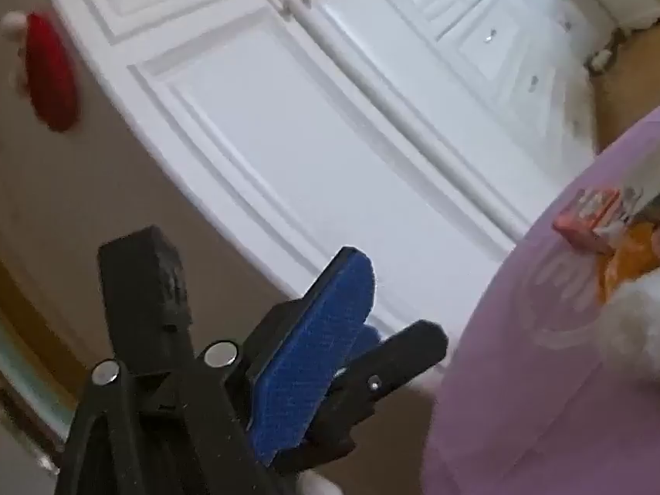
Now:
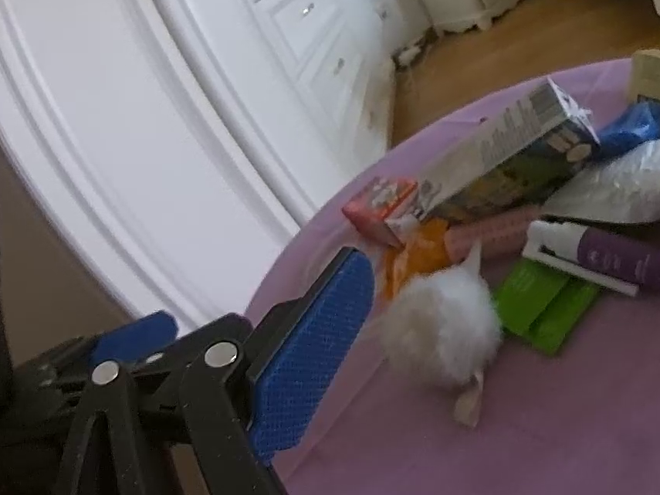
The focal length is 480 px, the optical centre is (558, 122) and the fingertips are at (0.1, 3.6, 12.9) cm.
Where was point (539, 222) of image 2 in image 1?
out of view
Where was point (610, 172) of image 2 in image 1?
out of view
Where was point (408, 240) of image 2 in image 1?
[618, 246]
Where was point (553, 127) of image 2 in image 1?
out of view
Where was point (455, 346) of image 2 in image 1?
out of view
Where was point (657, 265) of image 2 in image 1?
out of view
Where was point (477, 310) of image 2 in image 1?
out of view
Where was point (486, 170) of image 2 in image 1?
out of view
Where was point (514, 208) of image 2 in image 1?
out of view
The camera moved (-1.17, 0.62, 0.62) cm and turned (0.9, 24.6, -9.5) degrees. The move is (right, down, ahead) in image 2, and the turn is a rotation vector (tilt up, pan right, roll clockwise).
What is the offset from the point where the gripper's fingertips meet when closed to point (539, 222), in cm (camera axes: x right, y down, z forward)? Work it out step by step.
In image 1: out of view, so can't triangulate
Estimated depth ≈ 29.6 cm
Right of the camera = (x - centre x) * depth / focal length = (539 - 558) * 29.6 / 480 = -1.2 cm
Down from the camera = (y - centre y) * depth / focal length = (222 - 122) * 29.6 / 480 = 6.2 cm
From the fingertips = (right, down, depth) - fingertips = (-1.2, 6.2, 29.6) - (0.1, 3.6, 12.9) = (-1.3, 2.6, 16.7) cm
If I closed now, would that point be between the fingertips? no
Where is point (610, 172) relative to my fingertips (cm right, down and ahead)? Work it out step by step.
In image 1: out of view, so can't triangulate
Estimated depth ≈ 30.1 cm
Right of the camera = (x - centre x) * depth / focal length = (610 - 558) * 30.1 / 480 = 3.3 cm
Down from the camera = (y - centre y) * depth / focal length = (172 - 122) * 30.1 / 480 = 3.1 cm
From the fingertips = (right, down, depth) - fingertips = (3.3, 3.1, 30.1) - (0.1, 3.6, 12.9) = (3.2, -0.5, 17.2) cm
If I closed now, would that point be between the fingertips? no
